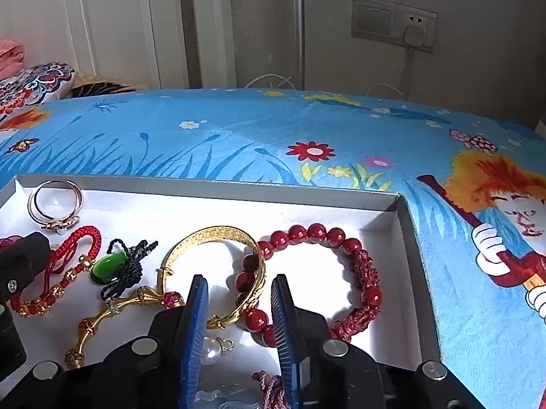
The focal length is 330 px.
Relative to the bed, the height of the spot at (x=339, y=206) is two centimetres.
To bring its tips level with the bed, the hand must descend four centimetres.
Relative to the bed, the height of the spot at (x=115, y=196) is two centimetres.
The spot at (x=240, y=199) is two centimetres above the bed.
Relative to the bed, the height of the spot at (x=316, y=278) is zero centimetres.
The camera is fifteen centimetres above the bed.
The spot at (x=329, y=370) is seven centimetres above the bed.
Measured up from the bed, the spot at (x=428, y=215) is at zero centimetres.
